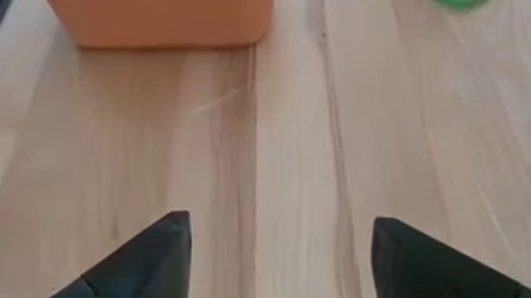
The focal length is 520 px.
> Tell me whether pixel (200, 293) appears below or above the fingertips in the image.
below
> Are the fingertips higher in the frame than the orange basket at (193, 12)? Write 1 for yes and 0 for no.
0
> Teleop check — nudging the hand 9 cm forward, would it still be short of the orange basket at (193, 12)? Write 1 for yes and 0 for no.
1
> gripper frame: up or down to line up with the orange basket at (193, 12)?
up
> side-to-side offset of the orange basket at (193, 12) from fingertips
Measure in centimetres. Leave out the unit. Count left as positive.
+3.6
